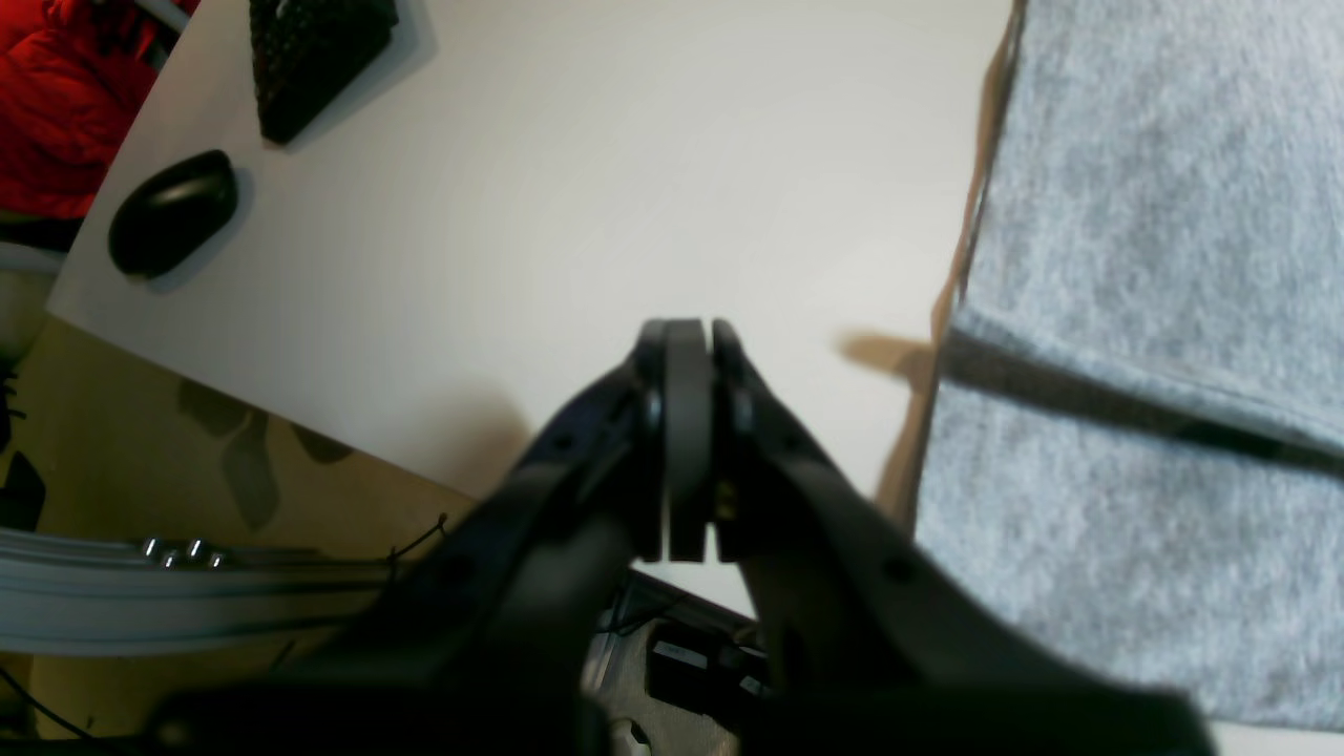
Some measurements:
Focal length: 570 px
<question>Confirm or deny: the black mouse is wider than 10 cm. Answer in JSON.</question>
<answer>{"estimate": false}</answer>
<question>Measure how far the black mouse located at (x=173, y=209) and the black keyboard located at (x=315, y=53) are from each other. I need it in centimetres. Answer in JSON.</question>
<answer>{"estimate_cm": 15.9}</answer>
<question>Compute the depth of the black keyboard in camera coordinates. I need it in centimetres. Answer in JSON.</question>
<answer>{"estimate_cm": 37.6}</answer>
